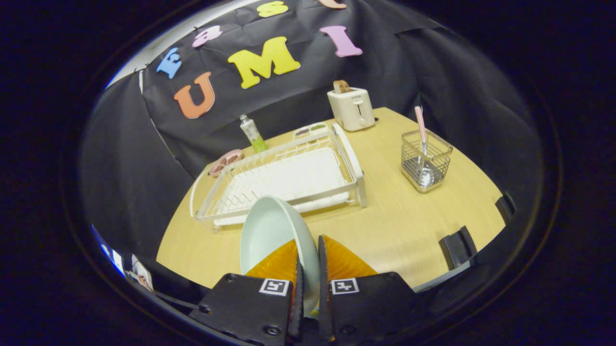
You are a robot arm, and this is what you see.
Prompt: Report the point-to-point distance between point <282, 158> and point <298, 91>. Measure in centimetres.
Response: 49.6 centimetres

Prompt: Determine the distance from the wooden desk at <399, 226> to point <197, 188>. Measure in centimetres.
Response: 84.8 centimetres

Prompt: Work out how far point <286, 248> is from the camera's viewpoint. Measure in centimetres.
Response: 11.7 centimetres

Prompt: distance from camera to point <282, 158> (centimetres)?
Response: 53.6 centimetres

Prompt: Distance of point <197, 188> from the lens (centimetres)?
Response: 63.3 centimetres

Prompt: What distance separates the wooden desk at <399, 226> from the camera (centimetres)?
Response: 23.4 centimetres

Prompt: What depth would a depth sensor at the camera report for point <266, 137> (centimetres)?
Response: 87.5 centimetres

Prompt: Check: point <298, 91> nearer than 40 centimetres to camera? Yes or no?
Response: No

